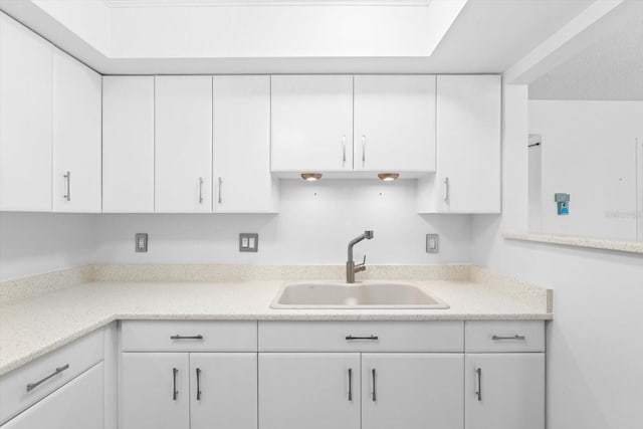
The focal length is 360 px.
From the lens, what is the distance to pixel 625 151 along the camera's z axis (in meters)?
3.26

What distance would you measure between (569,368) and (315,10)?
1.93 m

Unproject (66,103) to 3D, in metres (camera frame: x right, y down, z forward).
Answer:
(-1.18, -0.51, 1.69)

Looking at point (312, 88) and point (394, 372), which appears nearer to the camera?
point (394, 372)

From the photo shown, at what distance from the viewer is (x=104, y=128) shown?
1962 millimetres

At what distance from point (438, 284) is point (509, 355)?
614mm

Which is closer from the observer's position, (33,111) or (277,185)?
(33,111)

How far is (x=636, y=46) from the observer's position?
230 cm

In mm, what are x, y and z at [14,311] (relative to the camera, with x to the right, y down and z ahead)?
(-1321, 420, 1566)

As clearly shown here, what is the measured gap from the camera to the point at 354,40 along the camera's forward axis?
1.77m

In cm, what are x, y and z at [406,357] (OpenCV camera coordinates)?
(37, 61, 157)

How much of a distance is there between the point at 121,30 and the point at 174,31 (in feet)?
0.87

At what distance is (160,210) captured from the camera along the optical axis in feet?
6.48

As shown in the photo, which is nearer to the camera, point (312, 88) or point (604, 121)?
point (312, 88)

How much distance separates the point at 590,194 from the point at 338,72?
105 inches

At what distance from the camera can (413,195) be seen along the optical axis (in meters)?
2.29

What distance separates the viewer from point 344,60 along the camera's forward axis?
71.0 inches

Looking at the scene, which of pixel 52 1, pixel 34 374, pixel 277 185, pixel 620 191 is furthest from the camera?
pixel 620 191

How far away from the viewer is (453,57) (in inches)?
69.8

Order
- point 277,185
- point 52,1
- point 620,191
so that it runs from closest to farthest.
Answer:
point 52,1, point 277,185, point 620,191

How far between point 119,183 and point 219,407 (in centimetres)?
126

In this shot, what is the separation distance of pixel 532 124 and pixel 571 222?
36.6 inches

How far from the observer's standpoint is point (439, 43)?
162 centimetres
